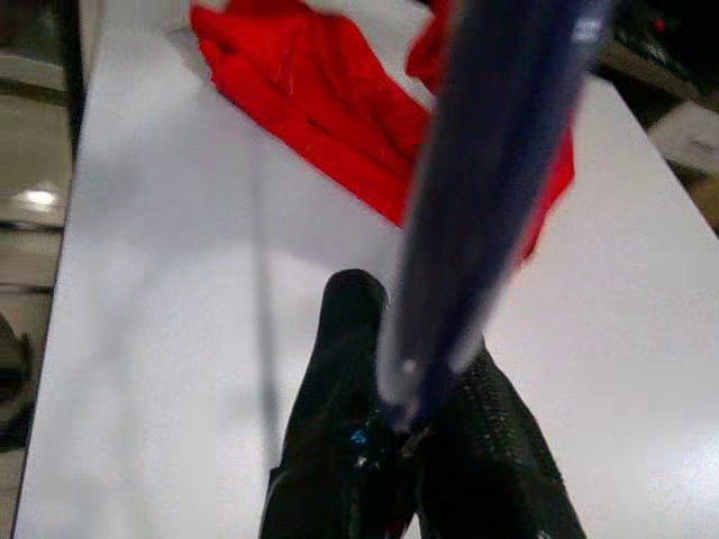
Which one is more in the foreground, point (290, 97) or point (691, 213)? Use a full sentence. Answer: Between point (691, 213) and point (290, 97), the nearer to the camera turns out to be point (290, 97).
What's the camera's distance to point (564, 233)? Use cm. Use a full sentence. Answer: The camera is separated from point (564, 233) by 36.3 cm.
Hey, which is nearer the camera, point (455, 146) or point (116, 268)? Use a full sentence. Answer: Comparing point (455, 146) and point (116, 268), the smaller distance from the camera belongs to point (455, 146).
Depth of point (105, 125) from the viewer? Use cm. Use a full sentence. Answer: The distance from the camera to point (105, 125) is 22.9 cm.
For this image, determine the depth of point (206, 53). Use cm. Use a full sentence. Answer: Judging by eye, point (206, 53) is 28.0 cm from the camera.
Kindly provide the distance between point (455, 146) and point (691, 213). Use cm. Use a full sentence. Answer: Measured point to point, point (455, 146) and point (691, 213) are 56.2 cm apart.
